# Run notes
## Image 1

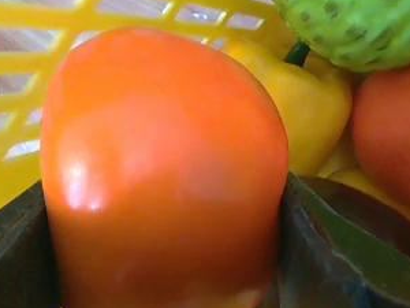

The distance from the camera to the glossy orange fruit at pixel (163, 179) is 10.6 cm.
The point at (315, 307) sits 9.8 cm from the camera.
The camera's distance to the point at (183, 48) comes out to 12.0 cm.
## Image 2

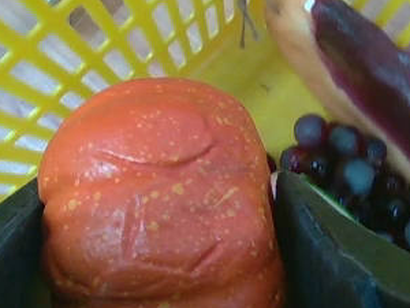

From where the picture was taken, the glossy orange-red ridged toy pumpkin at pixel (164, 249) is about 10.1 cm away.
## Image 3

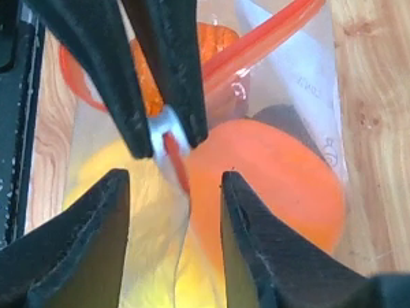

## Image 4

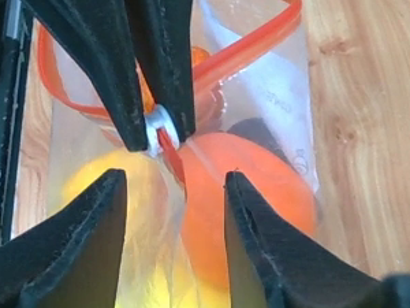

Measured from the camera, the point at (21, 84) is 46.9 cm away.
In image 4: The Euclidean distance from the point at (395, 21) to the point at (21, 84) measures 35.8 cm.
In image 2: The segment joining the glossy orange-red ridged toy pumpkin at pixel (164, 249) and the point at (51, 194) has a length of 3.0 cm.
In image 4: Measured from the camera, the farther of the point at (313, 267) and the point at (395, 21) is the point at (395, 21).
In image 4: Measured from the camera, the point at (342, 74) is 48.1 cm away.
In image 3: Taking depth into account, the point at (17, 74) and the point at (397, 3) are 34.7 cm apart.
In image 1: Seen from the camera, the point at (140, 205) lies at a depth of 10.6 cm.
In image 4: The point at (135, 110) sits 14.8 cm from the camera.
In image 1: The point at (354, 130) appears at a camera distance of 23.5 cm.
